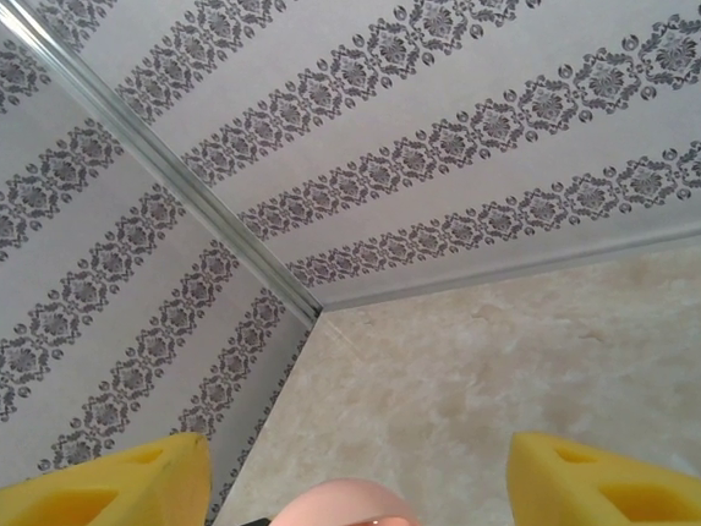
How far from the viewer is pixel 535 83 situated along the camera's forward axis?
0.51 metres

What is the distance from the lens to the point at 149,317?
761 mm

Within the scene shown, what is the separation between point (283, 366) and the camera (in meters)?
0.93

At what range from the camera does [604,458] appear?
0.250 ft

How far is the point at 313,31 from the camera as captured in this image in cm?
56.0

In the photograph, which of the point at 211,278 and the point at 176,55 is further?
the point at 211,278

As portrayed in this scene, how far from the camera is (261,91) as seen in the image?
651 millimetres

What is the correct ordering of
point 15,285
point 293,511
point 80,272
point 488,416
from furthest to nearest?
point 80,272, point 15,285, point 488,416, point 293,511

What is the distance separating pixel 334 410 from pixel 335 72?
0.46 m

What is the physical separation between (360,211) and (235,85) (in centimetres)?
25.2

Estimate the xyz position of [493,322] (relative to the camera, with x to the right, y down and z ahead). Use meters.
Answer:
(0.189, 0.078, 0.630)

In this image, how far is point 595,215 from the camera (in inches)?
23.29

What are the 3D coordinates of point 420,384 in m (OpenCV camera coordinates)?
(0.093, 0.161, 0.633)

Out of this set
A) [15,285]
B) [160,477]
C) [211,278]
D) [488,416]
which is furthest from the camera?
[211,278]

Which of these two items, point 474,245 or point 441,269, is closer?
point 474,245

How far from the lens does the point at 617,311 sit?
526 mm

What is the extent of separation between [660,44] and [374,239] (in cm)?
45.1

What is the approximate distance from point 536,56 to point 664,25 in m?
0.11

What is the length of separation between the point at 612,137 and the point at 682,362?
0.796 ft

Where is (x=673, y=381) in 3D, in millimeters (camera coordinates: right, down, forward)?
(300, 110, 436)

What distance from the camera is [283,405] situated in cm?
79.5

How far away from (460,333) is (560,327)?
0.455 ft

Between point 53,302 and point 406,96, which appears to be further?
point 53,302
